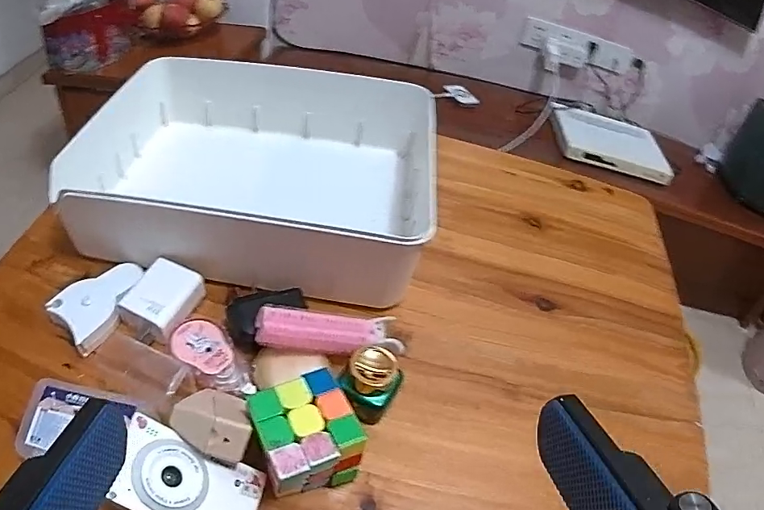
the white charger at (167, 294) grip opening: 6.4 cm.
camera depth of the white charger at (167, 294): 35.8 cm.
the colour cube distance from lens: 26.2 cm.
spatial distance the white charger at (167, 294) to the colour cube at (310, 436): 16.3 cm.
